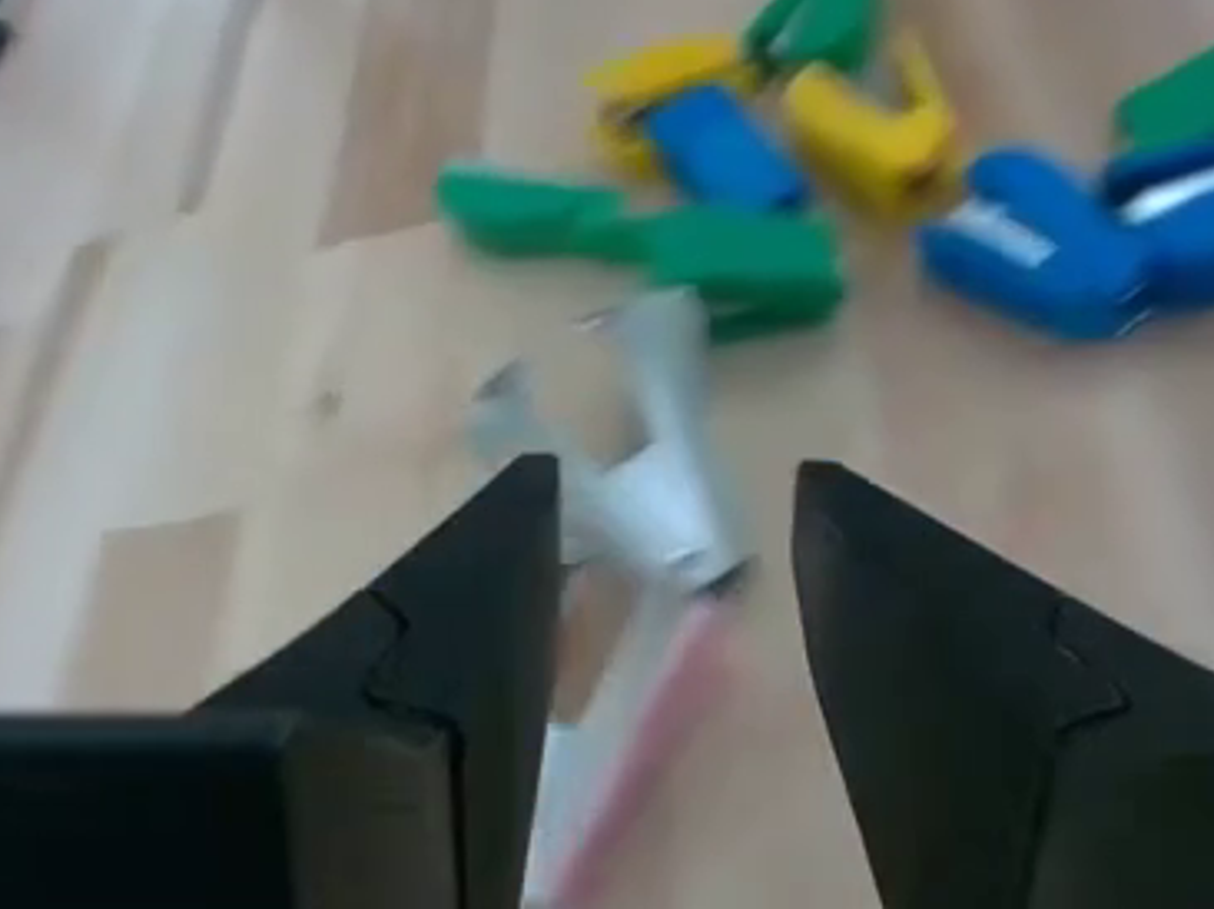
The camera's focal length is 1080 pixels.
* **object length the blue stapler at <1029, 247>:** 3.6 cm
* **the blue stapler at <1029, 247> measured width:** 2.5 cm
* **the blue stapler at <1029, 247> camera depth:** 19.2 cm
